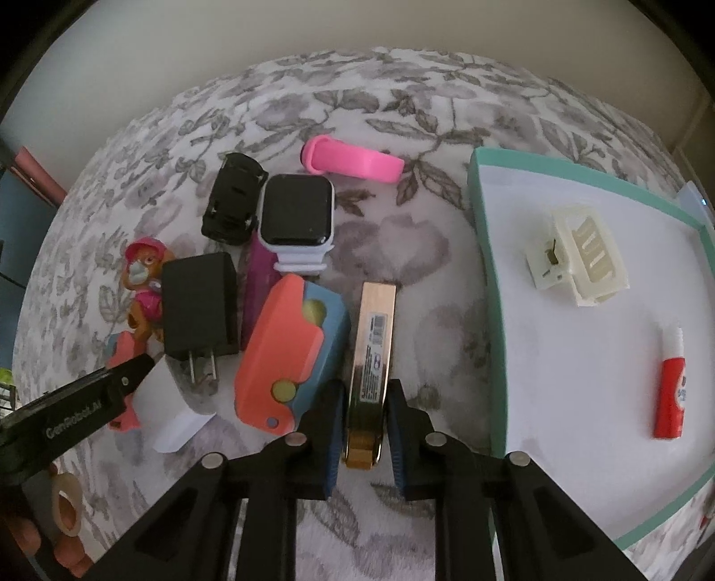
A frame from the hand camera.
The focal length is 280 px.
If you scanned the image starting at its right edge, which would you reach last, the black charger or the slim gold bar?

The black charger.

Which way would a fan aimed from the cream clip at the slim gold bar push the air, right or left as seen by the camera?

Left.

If this photo were cut into a left photo and a right photo, which one, left or right, would the cream clip mostly be missing from?

Left.

Is the black toy car lost if only the right half of the frame is kept?

Yes.

Suppose I mirror this picture across its vertical axis. Would the black toy car then appear on the left or right?

Right.

